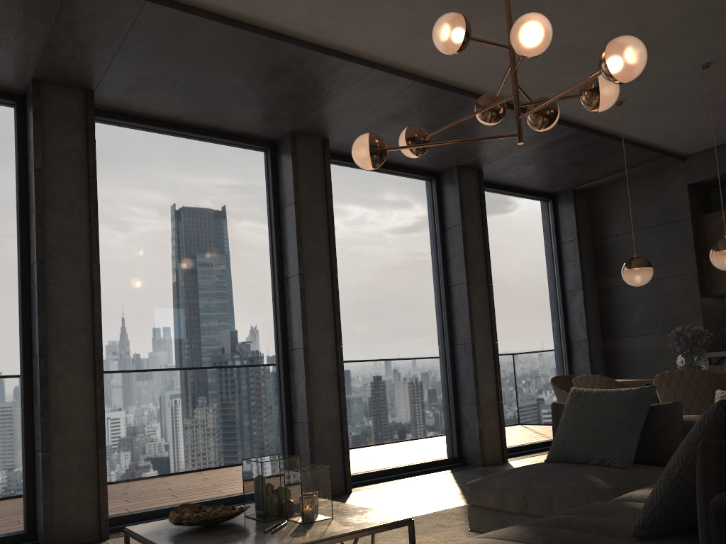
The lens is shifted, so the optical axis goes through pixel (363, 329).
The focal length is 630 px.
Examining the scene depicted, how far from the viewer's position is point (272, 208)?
5317 mm

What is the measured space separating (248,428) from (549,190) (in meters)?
4.65

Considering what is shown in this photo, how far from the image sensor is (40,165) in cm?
404

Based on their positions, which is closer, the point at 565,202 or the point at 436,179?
the point at 436,179

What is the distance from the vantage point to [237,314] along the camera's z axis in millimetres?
5055

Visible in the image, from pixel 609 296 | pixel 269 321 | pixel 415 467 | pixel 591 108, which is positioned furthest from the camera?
pixel 609 296

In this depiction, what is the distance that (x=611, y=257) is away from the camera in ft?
24.3

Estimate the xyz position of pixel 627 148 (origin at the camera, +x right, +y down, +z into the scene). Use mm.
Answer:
(2599, -1783, 6163)

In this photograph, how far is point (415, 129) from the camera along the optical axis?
3.68m

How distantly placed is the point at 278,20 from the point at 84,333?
232 cm

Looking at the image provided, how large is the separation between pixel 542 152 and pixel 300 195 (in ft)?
8.25

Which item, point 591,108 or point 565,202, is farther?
point 565,202

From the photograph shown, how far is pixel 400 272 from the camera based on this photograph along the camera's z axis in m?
6.11

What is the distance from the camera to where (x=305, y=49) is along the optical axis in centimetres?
394

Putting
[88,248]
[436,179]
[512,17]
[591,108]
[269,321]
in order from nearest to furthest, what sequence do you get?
[591,108] < [512,17] < [88,248] < [269,321] < [436,179]

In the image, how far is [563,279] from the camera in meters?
7.54

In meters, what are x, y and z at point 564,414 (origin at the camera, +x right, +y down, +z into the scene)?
(1.15, 0.48, 3.56)

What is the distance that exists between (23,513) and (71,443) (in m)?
0.56

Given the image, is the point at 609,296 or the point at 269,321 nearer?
the point at 269,321

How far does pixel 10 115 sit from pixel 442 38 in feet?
9.93

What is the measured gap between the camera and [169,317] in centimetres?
472

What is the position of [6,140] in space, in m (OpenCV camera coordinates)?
(-2.40, -1.27, 4.21)

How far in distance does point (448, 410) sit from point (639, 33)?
143 inches
